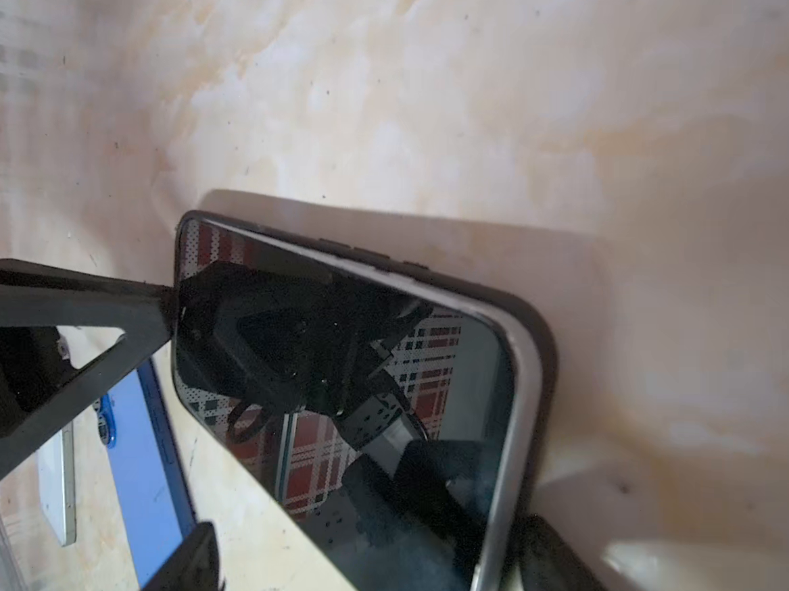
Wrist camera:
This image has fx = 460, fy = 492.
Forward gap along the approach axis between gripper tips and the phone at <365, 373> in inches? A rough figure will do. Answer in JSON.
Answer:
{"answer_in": 1}
